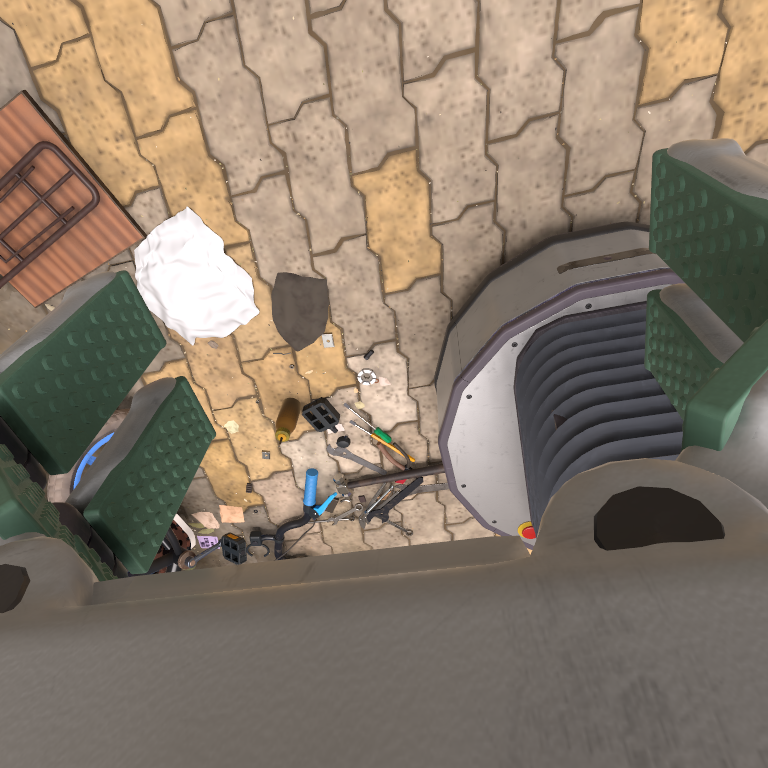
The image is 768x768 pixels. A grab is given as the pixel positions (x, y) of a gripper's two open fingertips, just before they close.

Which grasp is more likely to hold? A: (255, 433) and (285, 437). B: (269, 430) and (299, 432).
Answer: B

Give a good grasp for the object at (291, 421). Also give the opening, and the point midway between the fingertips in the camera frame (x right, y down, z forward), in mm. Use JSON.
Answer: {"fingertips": [[272, 424], [296, 431]], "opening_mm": 51, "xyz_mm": [-205, 91, 1125]}

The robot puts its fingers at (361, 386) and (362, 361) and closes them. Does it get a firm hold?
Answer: Yes

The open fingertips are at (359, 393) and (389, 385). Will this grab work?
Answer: No

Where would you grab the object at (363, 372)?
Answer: [[353, 372], [381, 376]]

